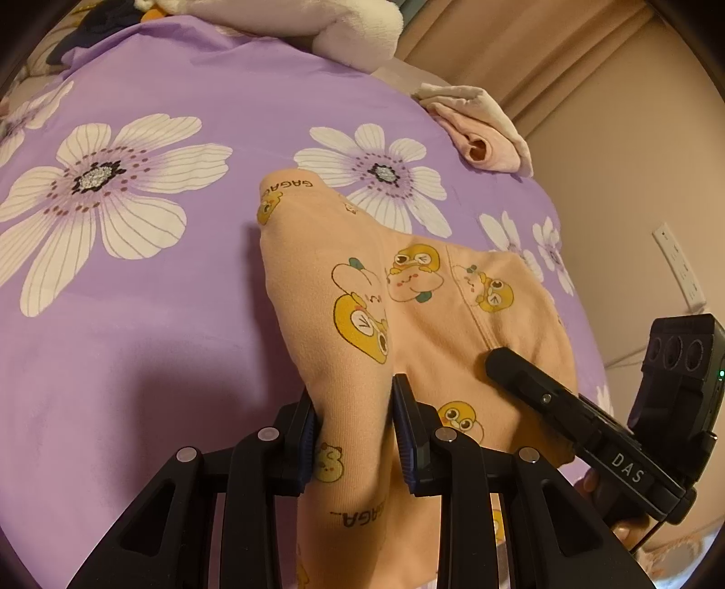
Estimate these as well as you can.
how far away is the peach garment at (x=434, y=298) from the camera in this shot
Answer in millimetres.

165

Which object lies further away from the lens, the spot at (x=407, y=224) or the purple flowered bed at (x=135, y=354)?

spot at (x=407, y=224)

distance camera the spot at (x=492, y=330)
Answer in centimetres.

15.1

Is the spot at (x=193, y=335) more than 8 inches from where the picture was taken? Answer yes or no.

No

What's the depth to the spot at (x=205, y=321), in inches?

5.8

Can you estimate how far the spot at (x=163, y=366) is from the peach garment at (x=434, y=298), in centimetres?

16.1

